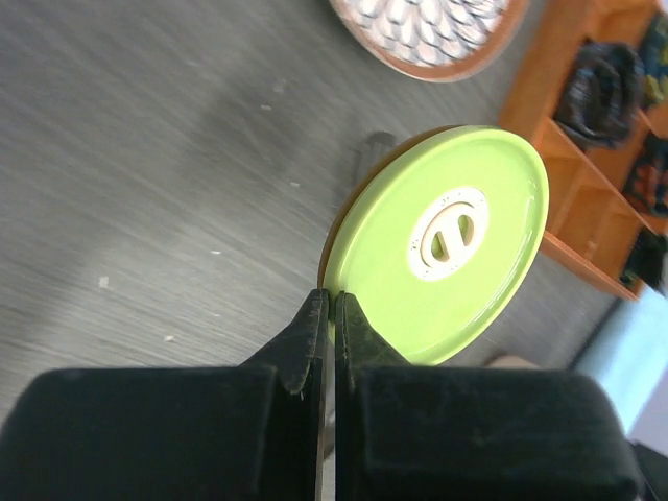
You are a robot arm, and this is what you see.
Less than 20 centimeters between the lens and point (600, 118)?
No
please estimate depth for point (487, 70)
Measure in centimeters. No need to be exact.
37 centimeters
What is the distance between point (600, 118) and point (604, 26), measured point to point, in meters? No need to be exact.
0.11 meters
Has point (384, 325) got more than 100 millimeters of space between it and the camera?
Yes
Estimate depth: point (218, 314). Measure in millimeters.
289 millimeters
